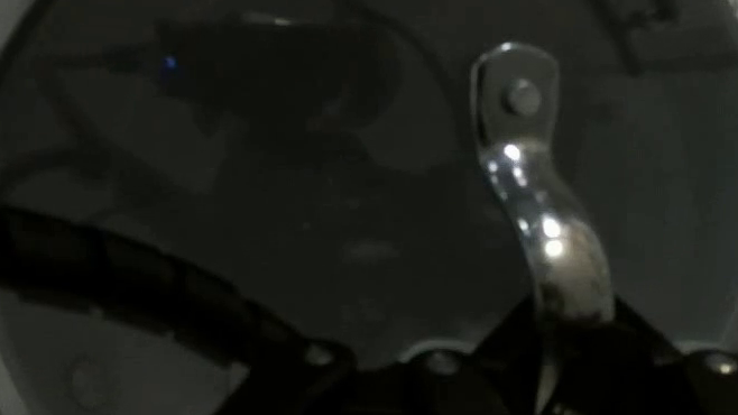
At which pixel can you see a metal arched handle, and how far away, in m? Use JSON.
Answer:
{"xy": [552, 233], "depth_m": 0.147}

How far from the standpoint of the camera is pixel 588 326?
0.145 m

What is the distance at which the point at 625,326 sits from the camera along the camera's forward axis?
0.143 metres

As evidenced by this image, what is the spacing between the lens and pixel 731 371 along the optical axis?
0.117 meters

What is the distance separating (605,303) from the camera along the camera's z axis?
145mm
